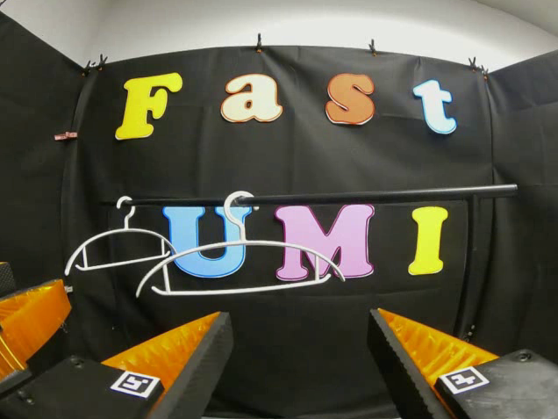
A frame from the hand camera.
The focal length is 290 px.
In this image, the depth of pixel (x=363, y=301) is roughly 96.8 cm.
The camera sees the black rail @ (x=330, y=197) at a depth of 38.4 cm.
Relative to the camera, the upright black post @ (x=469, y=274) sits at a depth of 28.8 cm.
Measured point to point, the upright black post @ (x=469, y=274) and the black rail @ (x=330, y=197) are 22.7 cm apart.
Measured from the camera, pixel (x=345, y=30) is 107.0 cm away.
